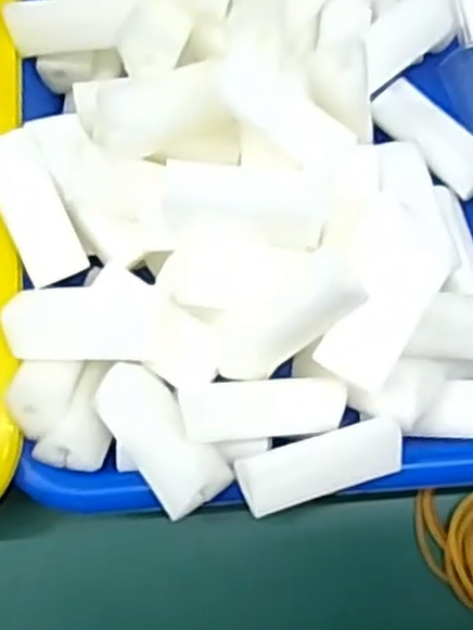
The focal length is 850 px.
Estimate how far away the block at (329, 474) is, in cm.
23.9
